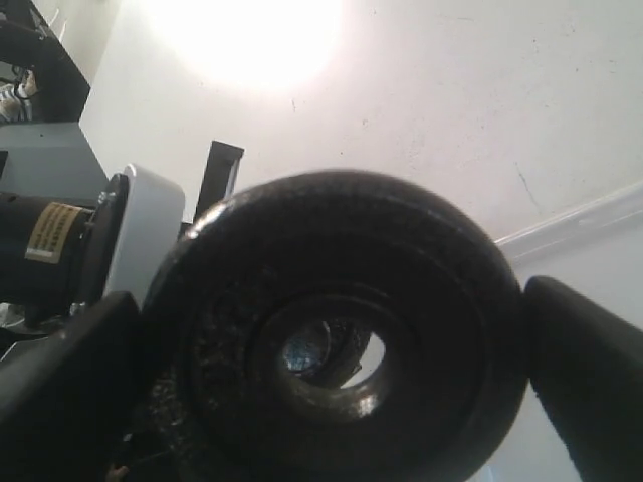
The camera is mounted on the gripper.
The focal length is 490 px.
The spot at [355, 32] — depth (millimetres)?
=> Around 511 millimetres.
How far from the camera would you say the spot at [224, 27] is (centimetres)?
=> I'd say 70.1 centimetres.
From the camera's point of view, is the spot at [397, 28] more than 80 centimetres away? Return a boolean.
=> false
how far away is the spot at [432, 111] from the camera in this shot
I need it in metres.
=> Estimated at 0.425 metres.
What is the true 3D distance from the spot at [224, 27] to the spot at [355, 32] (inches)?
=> 10.5 inches
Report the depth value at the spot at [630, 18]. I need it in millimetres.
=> Around 337 millimetres.
